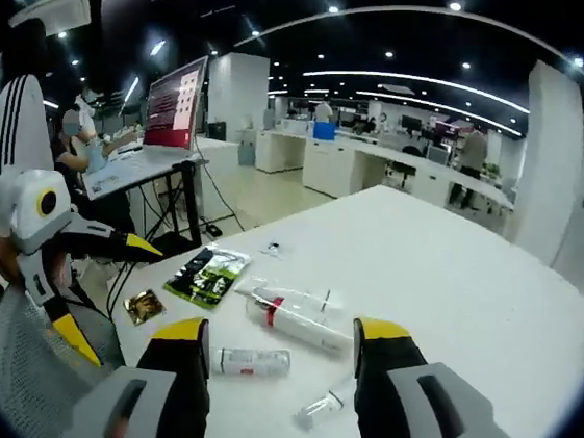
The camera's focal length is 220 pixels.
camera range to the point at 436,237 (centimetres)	59.3
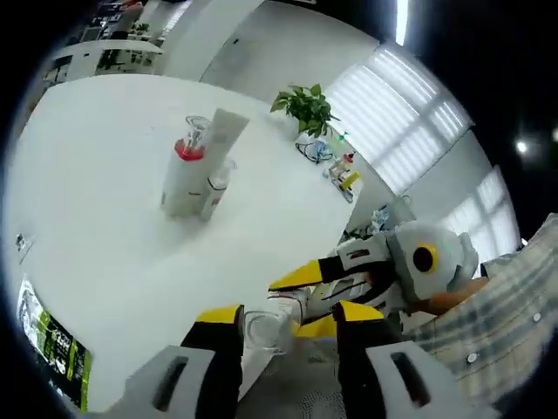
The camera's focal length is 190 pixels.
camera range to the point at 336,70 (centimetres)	181.9
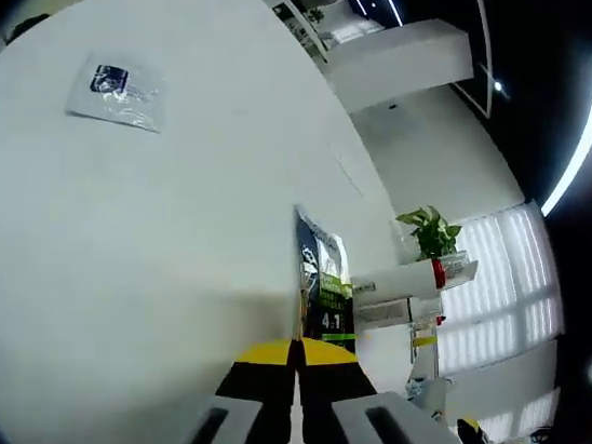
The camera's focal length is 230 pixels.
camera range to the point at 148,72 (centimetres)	10.8
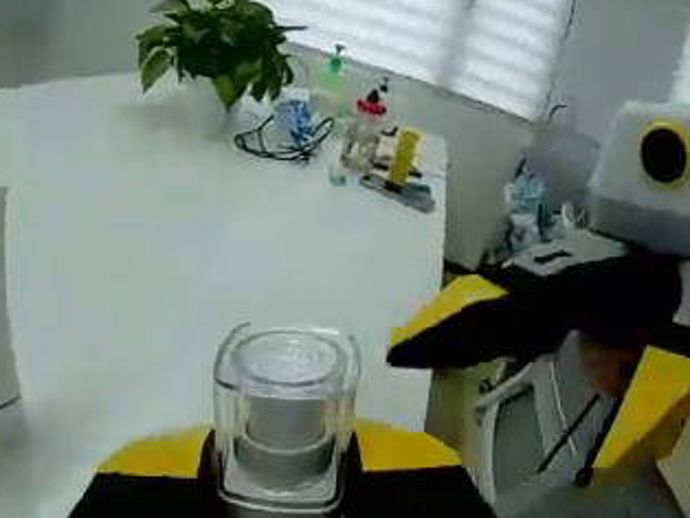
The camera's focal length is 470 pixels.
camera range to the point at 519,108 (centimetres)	218.7
